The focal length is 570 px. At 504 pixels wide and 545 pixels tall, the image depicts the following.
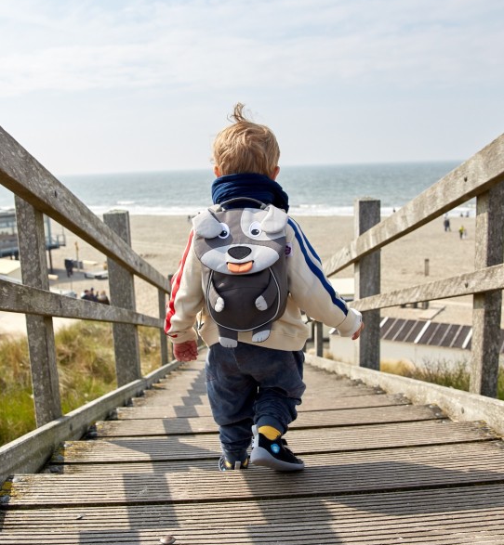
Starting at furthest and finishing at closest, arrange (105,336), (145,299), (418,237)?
(418,237), (145,299), (105,336)

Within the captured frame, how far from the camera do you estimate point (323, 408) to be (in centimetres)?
311

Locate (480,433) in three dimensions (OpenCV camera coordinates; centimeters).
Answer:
(91, 64, 229)

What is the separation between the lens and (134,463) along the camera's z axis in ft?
7.05

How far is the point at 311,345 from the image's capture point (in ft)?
39.6

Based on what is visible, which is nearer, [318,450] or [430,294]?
[318,450]

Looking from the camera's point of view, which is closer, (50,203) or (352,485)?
(352,485)

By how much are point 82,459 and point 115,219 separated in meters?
2.16

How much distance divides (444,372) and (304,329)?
4.20 meters

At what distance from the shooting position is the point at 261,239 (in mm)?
1782

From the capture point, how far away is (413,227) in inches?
112

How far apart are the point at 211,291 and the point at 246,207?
314 millimetres

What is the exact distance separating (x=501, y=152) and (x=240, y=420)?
54.6 inches

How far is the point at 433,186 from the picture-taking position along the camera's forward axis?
258 centimetres

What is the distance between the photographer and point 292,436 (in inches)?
96.2

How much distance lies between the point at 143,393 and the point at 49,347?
73.0 inches

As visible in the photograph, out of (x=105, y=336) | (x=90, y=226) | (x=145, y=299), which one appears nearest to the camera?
(x=90, y=226)

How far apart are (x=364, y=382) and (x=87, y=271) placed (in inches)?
951

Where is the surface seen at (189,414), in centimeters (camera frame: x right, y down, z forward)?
(-34, 77, 310)

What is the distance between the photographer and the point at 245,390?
2069 mm

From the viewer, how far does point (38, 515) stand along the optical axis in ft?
5.32

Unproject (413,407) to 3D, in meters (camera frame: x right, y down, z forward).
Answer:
(0.82, 0.68, 2.90)

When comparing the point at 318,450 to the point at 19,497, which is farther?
the point at 318,450
